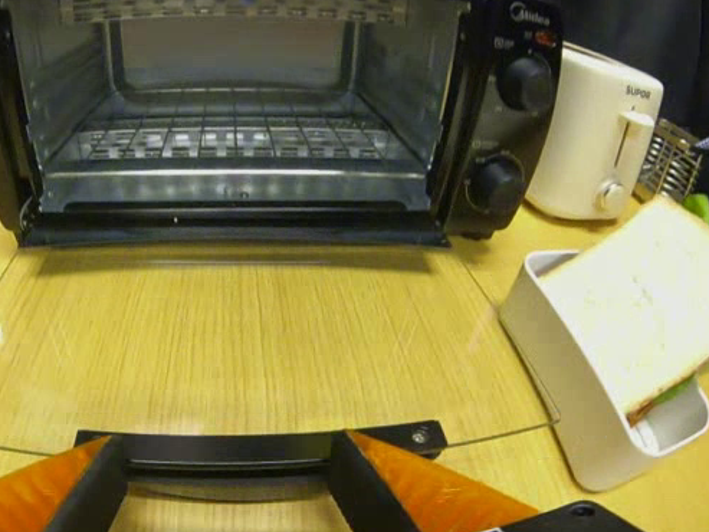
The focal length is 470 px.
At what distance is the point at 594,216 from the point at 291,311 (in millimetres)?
286

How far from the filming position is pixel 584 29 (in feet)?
2.03

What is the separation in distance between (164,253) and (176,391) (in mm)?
112

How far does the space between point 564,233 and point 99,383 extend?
355 millimetres

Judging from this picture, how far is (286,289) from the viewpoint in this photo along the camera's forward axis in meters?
0.26

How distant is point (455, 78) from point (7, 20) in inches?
9.51

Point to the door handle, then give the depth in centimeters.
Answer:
(239, 449), 14.8 centimeters

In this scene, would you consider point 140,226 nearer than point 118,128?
Yes

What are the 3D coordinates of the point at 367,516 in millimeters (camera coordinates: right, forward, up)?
(8, 112, -79)

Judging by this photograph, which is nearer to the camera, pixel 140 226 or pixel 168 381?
pixel 168 381

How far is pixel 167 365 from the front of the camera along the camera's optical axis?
0.657 feet

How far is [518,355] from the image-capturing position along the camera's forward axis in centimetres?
24.5

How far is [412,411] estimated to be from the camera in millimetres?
206

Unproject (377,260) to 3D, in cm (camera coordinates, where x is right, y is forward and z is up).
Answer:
(1.5, 29.4, 0.4)

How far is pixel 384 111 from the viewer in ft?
1.12

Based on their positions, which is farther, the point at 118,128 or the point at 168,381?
the point at 118,128

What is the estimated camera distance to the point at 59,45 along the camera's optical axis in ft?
0.71

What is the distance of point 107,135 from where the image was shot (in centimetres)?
28.7
